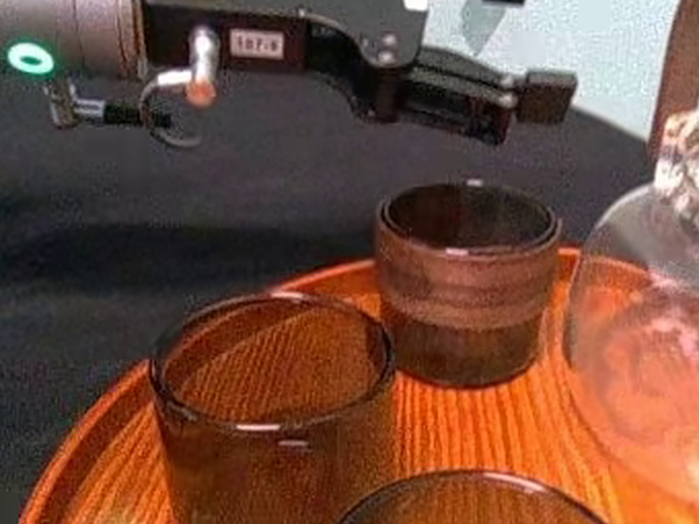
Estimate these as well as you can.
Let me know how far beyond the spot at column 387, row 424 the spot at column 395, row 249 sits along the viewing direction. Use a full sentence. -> Relative to the camera, the spot at column 395, row 249 is deeper than the spot at column 387, row 424 by 8.0 cm.
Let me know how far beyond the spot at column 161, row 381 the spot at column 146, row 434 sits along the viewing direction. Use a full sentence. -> Relative to the camera, the spot at column 146, row 434 is deeper than the spot at column 161, row 381 by 6.7 cm.
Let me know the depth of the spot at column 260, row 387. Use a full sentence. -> From the viewpoint of this photo, the spot at column 260, row 387 is 26.4 cm away.
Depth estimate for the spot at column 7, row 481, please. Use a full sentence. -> The depth at the spot at column 7, row 481 is 27.7 cm.
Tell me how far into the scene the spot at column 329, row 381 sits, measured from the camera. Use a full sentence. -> The distance between the lens and the spot at column 329, row 381 is 26.5 cm.
